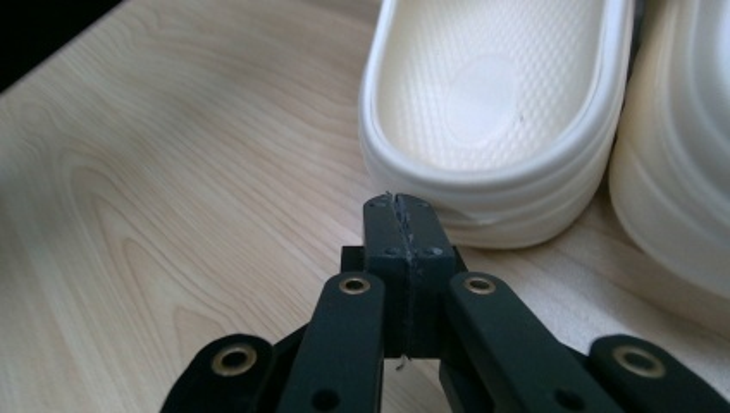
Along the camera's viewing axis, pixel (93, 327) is 17.1cm out.
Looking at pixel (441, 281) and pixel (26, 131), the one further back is pixel (26, 131).
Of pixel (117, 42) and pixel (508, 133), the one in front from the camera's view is pixel (508, 133).
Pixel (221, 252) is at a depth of 17.2cm.
